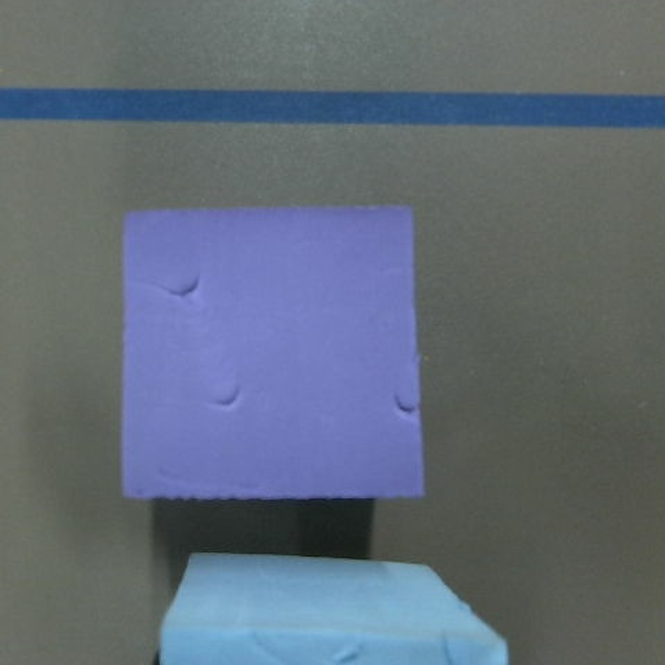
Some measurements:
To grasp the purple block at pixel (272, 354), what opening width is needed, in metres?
0.060 m.
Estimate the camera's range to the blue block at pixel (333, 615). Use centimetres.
12.5 cm.
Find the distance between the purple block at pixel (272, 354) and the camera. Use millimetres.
131 mm.
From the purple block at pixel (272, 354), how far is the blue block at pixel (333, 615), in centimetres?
5.3 cm.
